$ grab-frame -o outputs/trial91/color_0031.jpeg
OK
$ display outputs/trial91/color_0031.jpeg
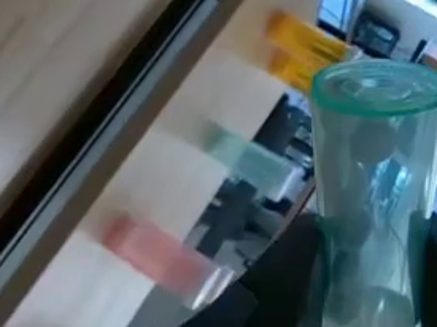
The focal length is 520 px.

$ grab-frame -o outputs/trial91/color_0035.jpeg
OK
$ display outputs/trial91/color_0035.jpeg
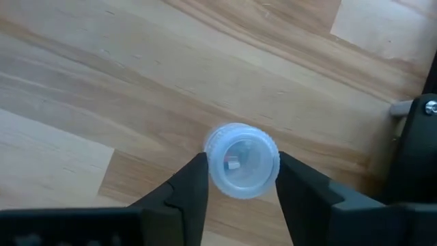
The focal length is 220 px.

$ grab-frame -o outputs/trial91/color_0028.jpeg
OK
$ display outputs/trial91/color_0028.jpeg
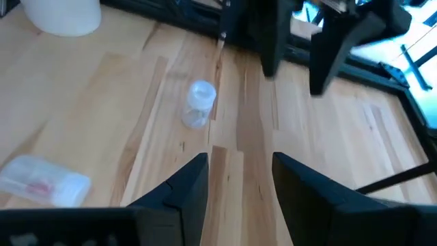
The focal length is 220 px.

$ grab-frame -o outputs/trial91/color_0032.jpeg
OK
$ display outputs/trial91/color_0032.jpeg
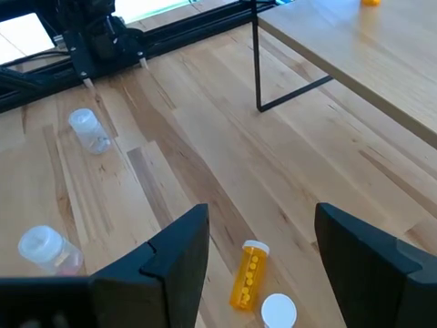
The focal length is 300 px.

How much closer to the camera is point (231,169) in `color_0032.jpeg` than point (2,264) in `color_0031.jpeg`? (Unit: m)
0.127 m

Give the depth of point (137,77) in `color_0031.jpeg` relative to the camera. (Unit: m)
approximately 0.529 m

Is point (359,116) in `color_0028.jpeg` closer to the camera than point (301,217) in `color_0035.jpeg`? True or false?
false

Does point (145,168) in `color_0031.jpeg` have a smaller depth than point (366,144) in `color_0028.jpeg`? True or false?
true

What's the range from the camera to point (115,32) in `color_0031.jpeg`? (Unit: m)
approximately 0.478 m

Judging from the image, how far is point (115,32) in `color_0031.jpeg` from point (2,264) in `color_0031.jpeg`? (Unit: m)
approximately 0.236 m

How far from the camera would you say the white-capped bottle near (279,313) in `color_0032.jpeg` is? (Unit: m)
approximately 0.218 m

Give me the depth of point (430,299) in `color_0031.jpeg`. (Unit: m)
approximately 0.085 m

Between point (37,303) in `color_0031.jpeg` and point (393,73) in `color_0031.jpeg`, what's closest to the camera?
point (393,73) in `color_0031.jpeg`

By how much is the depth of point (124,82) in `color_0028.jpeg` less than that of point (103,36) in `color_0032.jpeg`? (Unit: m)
0.220 m

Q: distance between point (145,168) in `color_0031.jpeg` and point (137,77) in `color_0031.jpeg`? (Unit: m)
approximately 0.249 m

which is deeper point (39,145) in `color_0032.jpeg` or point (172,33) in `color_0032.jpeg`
point (172,33) in `color_0032.jpeg`

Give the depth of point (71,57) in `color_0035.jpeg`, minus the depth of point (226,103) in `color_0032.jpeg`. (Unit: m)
-0.339 m

